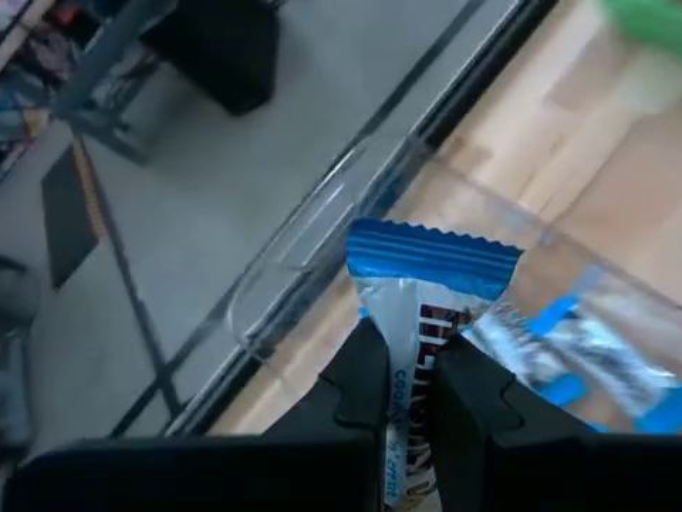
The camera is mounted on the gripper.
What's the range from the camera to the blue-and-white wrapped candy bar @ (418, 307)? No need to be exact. 8 cm
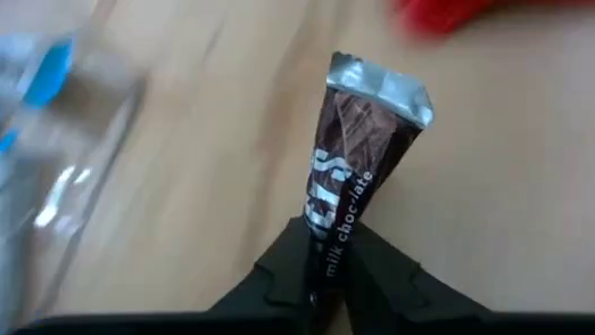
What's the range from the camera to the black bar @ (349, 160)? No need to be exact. 9 cm
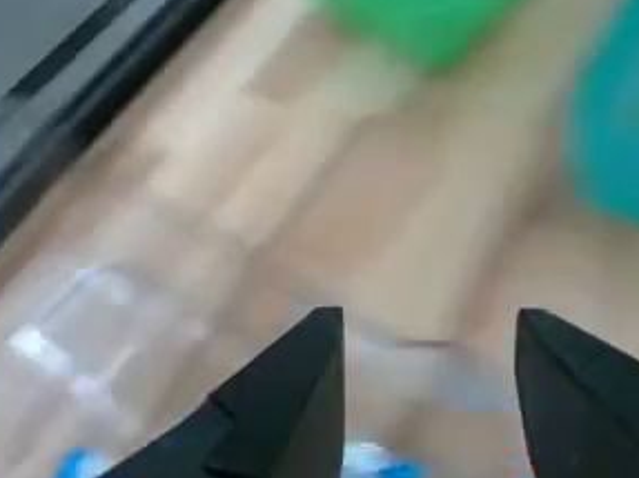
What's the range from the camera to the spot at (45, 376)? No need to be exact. 34 cm
